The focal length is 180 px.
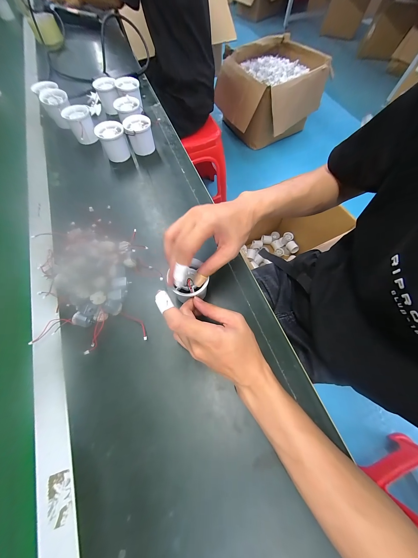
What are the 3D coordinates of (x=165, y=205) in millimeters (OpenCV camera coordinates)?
(-85, -144, 361)

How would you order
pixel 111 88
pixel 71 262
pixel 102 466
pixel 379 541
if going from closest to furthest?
pixel 379 541
pixel 102 466
pixel 71 262
pixel 111 88

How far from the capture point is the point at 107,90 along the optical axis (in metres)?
0.453

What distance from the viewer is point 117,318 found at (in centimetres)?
27.2

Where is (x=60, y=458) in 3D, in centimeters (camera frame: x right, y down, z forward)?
(-17.5, 21.1, 21.8)

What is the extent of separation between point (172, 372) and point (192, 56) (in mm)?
1003

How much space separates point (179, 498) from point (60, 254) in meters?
0.344

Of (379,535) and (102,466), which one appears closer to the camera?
(379,535)

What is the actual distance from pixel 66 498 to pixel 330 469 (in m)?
0.279

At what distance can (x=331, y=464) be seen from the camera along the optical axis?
0.176 m

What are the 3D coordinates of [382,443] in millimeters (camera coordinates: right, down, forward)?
(769, 729, 821)

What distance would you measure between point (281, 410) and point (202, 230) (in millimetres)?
208

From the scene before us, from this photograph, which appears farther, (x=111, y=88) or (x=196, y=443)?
(x=111, y=88)

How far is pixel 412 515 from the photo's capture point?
551 millimetres

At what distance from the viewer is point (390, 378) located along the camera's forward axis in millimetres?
231

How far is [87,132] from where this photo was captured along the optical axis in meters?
0.416

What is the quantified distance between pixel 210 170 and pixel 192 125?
1.536 feet

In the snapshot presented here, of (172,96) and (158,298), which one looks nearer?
(158,298)

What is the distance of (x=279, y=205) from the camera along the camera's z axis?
267 millimetres

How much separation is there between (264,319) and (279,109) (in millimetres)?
1611

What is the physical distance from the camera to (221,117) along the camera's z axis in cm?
166.2

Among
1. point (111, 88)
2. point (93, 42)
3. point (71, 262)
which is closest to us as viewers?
point (71, 262)

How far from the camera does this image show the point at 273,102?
1.213 meters
